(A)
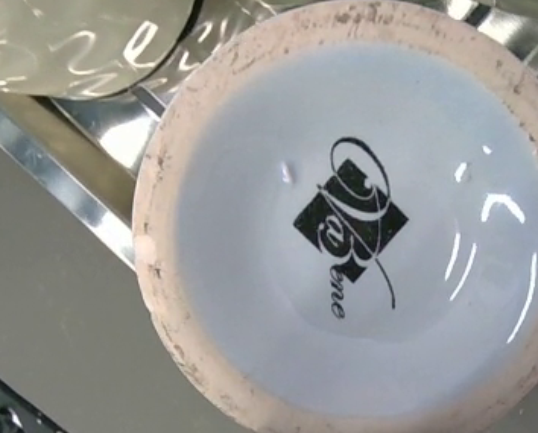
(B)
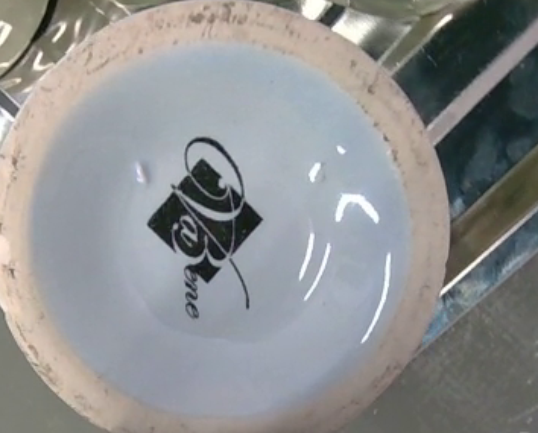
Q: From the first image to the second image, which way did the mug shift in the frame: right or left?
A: left
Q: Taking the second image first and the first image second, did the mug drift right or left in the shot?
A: right
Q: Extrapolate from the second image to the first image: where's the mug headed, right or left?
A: right
